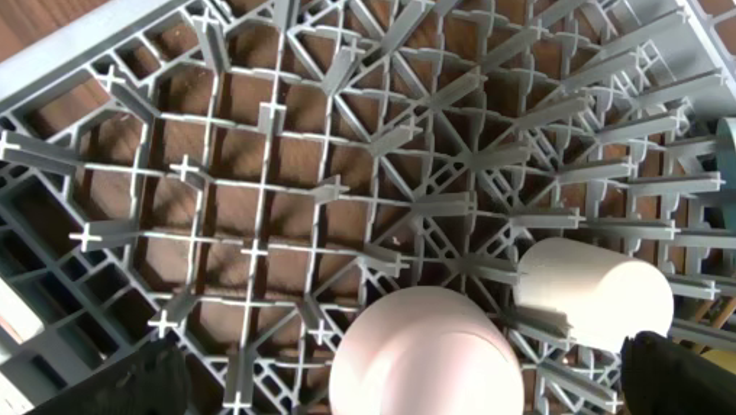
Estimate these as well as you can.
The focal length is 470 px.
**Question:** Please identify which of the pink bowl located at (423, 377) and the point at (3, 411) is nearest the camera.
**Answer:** The pink bowl located at (423, 377)

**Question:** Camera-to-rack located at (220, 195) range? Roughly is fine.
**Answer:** 32 cm

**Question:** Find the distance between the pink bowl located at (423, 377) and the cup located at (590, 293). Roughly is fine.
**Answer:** 11 cm

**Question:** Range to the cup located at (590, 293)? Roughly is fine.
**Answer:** 28 cm

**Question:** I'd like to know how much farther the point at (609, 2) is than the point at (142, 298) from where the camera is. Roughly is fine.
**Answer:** 7 cm

